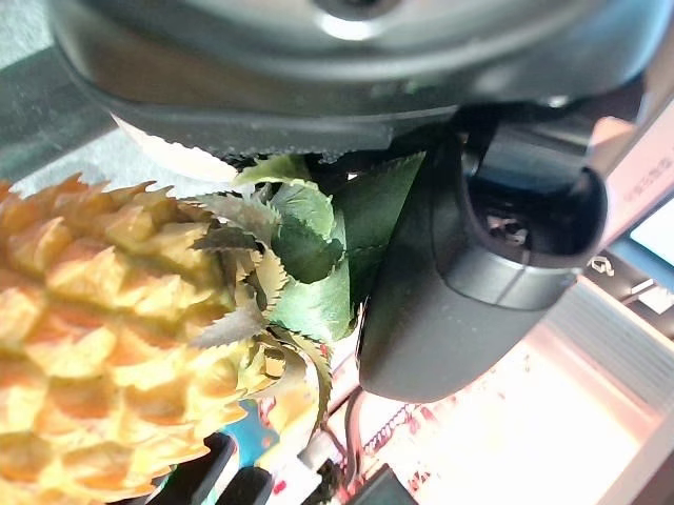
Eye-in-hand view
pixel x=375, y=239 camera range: 79 millimetres
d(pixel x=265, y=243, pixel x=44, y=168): 269 millimetres
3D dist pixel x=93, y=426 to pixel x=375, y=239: 86 millimetres
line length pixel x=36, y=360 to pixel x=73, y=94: 228 millimetres
